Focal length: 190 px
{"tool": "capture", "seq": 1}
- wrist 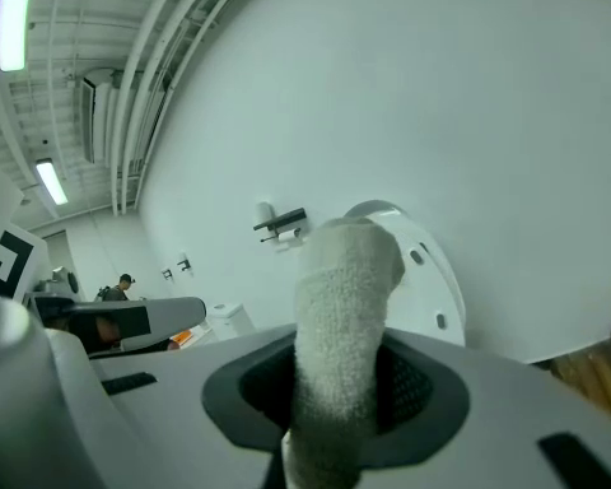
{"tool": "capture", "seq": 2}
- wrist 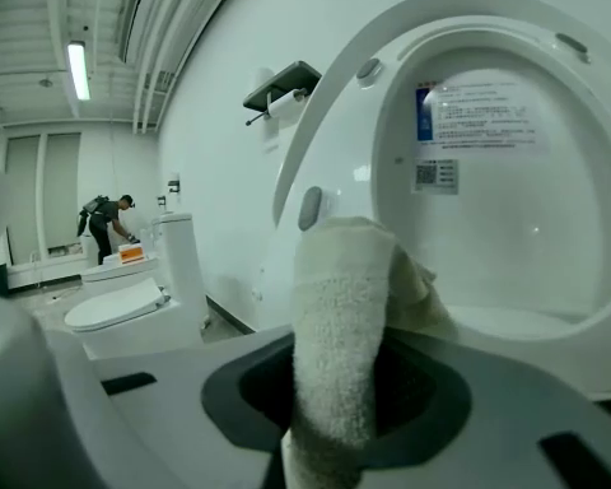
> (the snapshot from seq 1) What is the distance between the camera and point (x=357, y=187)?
Estimated at 711 mm.
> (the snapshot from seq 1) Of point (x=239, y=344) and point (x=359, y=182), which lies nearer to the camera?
The closer one is point (x=239, y=344).
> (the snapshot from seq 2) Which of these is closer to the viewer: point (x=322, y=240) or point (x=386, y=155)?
Point (x=322, y=240) is the nearer one.
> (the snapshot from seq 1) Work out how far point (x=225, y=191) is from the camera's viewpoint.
Maybe 1241 mm.
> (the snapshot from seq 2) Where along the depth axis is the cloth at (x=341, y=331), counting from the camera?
I'd say 70 mm.
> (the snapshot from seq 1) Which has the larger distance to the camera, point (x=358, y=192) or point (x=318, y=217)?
Point (x=318, y=217) is further.
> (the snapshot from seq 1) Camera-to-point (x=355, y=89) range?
Around 583 mm.
